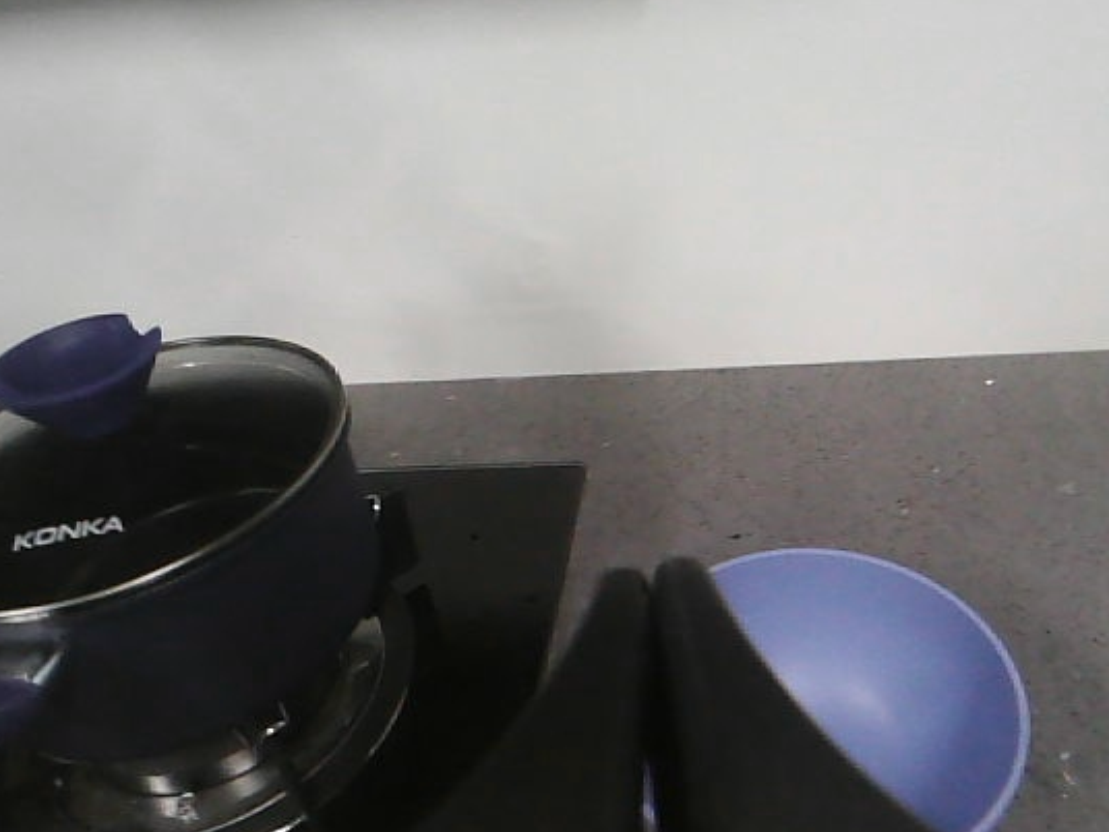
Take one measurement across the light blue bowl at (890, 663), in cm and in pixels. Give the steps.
Physical size ≈ 13.1 cm
Opposite edges: (778, 551), (1016, 790)
Size in the image = sqrt((1016 - 778)^2 + (790 - 551)^2) = 337 px
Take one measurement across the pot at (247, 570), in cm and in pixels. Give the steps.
Physical size ≈ 17.6 cm
Opposite edges: (183, 340), (183, 746)
Size in the image = 746 - 340 = 406 px
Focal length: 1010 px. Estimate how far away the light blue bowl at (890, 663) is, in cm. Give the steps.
Depth = focal length * physical size / size in the image = 1010 * 13.1 / 337 = 39.3 cm
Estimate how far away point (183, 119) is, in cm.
59.9
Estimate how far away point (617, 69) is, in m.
0.588
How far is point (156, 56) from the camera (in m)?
0.580
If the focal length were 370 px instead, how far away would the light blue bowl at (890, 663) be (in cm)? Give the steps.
Depth = focal length * physical size / size in the image = 370 * 13.1 / 337 = 14.4 cm
